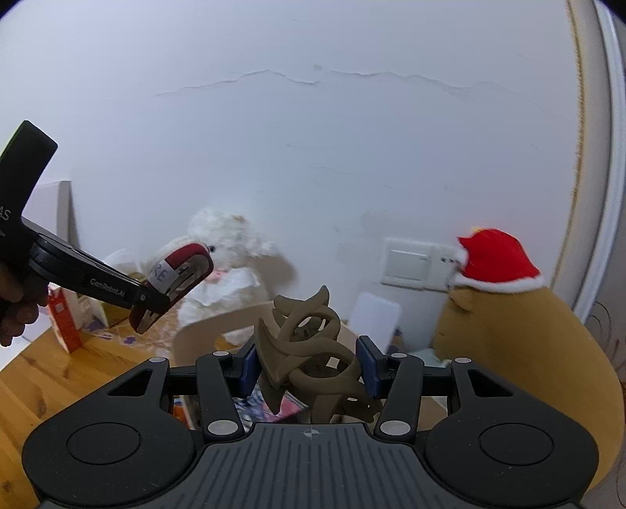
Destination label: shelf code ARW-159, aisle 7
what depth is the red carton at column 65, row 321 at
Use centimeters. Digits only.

38

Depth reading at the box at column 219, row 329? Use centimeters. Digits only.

37

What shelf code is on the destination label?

ARW-159

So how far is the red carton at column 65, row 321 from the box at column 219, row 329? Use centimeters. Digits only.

32

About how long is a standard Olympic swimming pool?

50 metres

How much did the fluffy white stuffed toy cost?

Can't tell from the photo.

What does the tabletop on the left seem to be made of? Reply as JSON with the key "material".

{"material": "wood"}

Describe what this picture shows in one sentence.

A gripper holds a brown claw-style hair clip in front of a cluttered table by a cracked white wall, with a hand-held black tool on the left and a tan plush in a Santa hat on the right.

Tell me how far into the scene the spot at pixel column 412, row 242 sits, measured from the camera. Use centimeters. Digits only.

50

